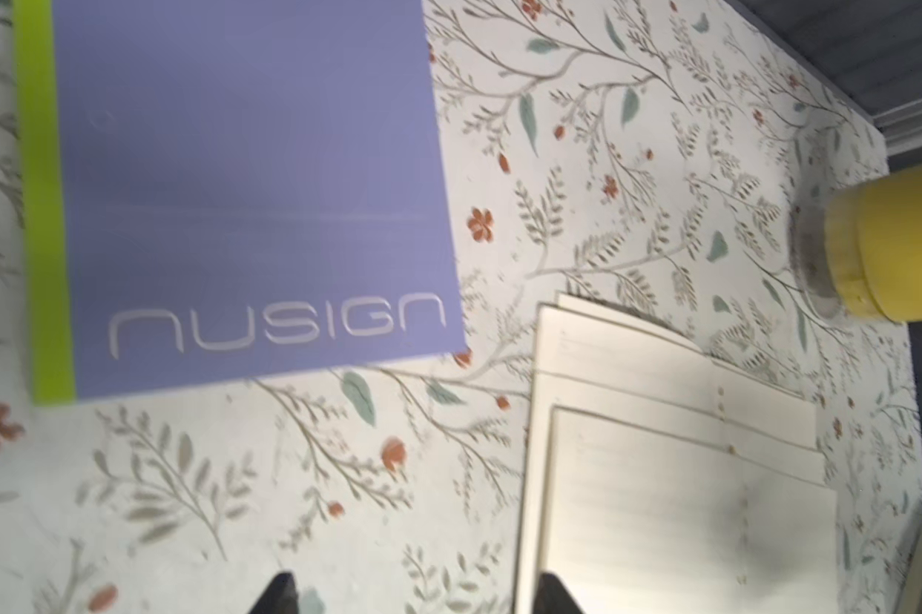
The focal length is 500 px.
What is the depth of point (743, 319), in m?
0.367
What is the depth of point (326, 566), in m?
0.184
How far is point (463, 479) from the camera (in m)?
0.220
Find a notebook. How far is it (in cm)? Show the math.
Pixel: (239, 242)
Edge pixels: (21, 138), (434, 114)
Span in pixels = √((434 - 21)² + (138 - 114)²) = 414 px
True span ≈ 15.6 cm
Depth = focal length · true span / span in pixels = 500 · 15.6 / 414 = 18.8 cm
